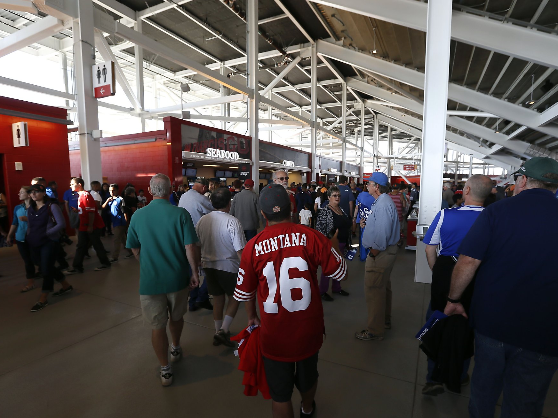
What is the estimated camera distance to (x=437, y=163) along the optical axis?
4.56m

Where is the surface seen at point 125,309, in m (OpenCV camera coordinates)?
(-2.07, 1.36, 3.81)

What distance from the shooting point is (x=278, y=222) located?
5.38ft

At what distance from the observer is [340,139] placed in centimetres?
2289

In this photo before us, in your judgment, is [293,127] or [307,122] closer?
[307,122]

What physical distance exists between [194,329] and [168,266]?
1324 millimetres

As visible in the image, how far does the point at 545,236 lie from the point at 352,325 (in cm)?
239

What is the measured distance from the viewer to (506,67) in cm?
1022

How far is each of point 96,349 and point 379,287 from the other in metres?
3.04

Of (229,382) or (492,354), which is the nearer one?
(492,354)

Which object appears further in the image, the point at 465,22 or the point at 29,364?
the point at 465,22

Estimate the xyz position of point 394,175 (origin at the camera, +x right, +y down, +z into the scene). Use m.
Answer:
(13.94, -4.04, 32.66)

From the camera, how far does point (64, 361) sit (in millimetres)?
2740

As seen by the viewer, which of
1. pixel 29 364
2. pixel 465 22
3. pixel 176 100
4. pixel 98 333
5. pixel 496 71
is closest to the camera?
pixel 29 364

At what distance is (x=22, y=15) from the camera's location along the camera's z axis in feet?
40.3

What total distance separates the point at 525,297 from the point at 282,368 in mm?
1354

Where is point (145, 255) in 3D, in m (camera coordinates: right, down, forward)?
(-1.12, 0.39, 2.37)

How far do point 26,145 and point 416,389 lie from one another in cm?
1042

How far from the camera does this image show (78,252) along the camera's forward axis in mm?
5313

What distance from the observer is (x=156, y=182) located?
7.97 feet

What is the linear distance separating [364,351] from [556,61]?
346 inches

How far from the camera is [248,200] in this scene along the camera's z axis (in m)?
4.59

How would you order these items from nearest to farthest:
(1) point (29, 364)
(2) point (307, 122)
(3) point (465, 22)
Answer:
(1) point (29, 364) → (3) point (465, 22) → (2) point (307, 122)
